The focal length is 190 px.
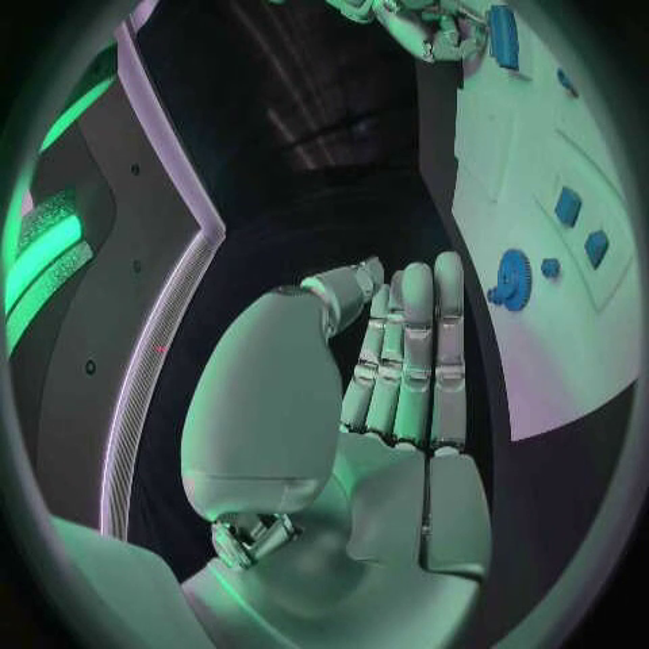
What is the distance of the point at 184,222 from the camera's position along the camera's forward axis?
1.157 m
